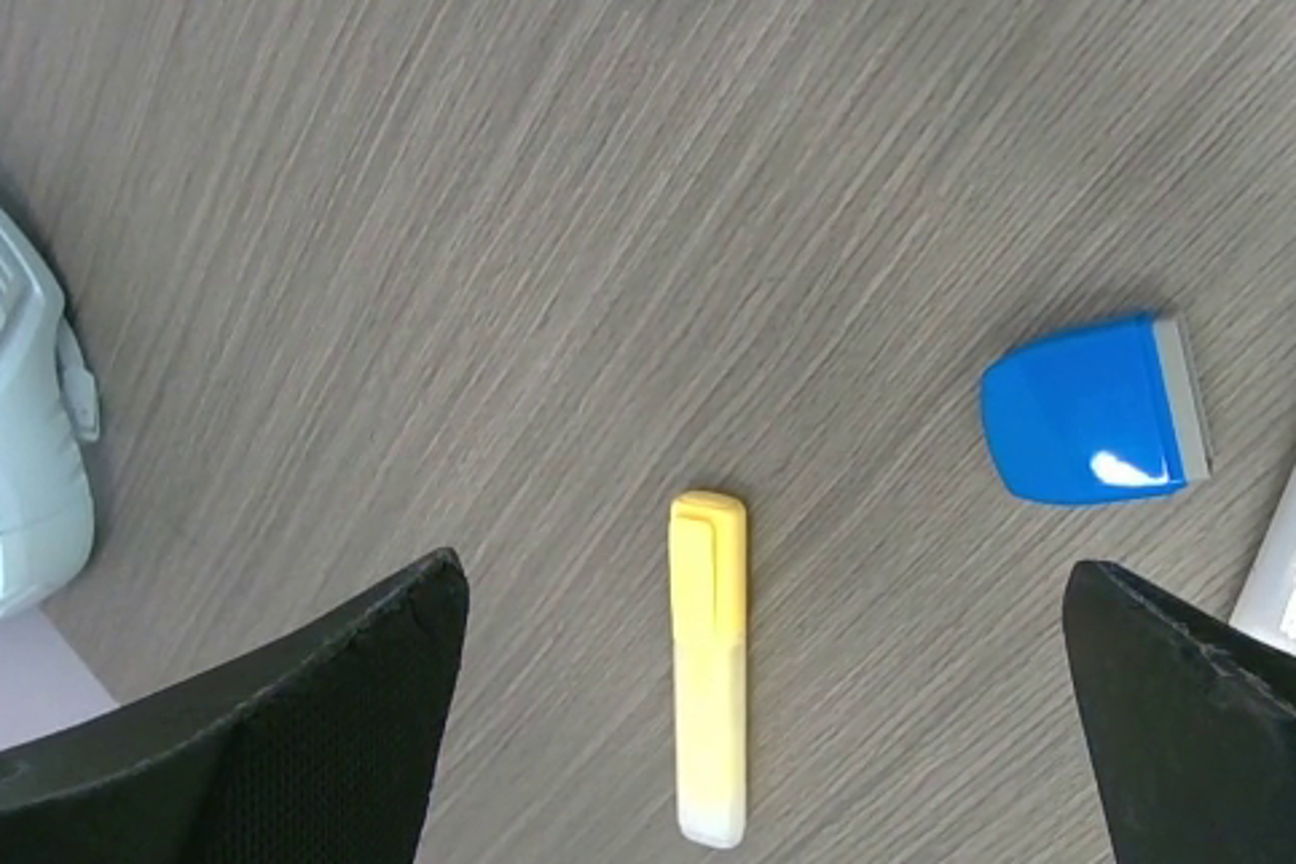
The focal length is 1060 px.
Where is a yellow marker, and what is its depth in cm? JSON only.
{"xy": [709, 527], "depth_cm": 30.8}
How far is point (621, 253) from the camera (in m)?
0.317
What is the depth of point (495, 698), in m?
0.384
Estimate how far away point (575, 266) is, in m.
0.325
